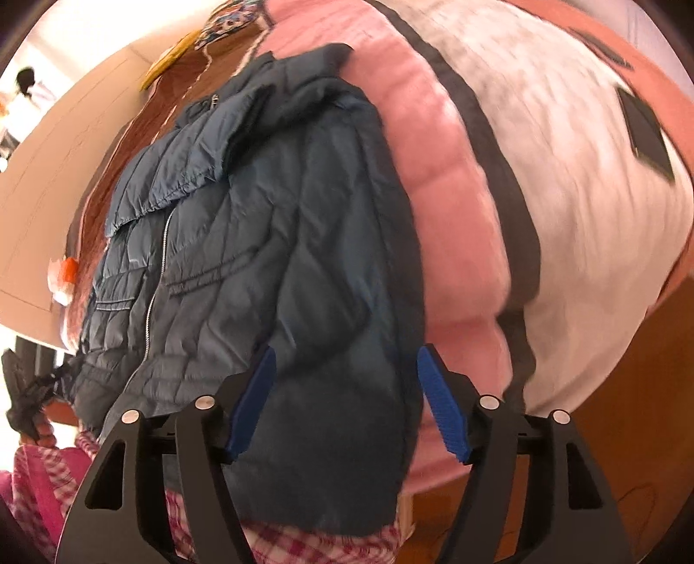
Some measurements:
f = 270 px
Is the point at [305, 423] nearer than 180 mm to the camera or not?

Yes.

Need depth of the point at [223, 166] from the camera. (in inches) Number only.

9.0

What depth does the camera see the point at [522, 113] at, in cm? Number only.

18.0

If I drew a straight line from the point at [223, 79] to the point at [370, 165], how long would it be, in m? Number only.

0.660

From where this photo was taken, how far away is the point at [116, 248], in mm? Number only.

306

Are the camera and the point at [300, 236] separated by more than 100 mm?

Yes.

